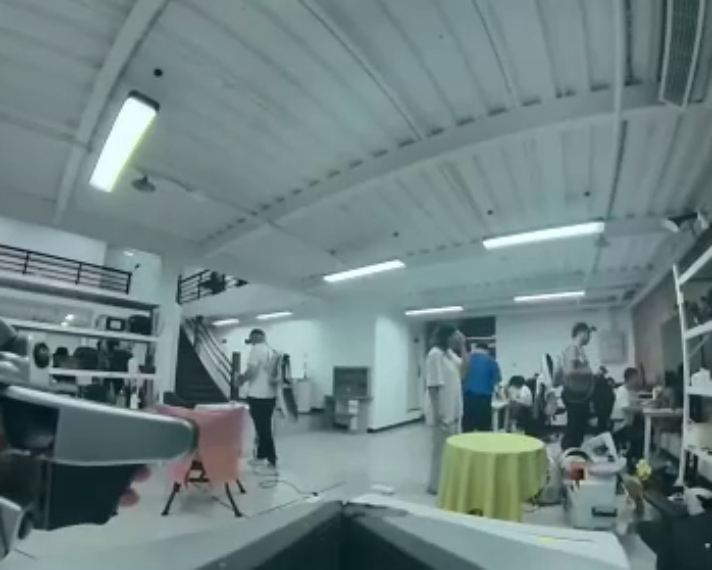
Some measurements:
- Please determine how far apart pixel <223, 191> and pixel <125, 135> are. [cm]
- Just about 144.1 centimetres.
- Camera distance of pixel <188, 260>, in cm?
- That's 411.9 centimetres.
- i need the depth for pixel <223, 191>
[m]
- That's 3.115 metres.
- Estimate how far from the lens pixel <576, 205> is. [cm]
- I'd estimate 303.1 centimetres.
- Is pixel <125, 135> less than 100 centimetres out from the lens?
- no
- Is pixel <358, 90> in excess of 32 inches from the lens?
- yes
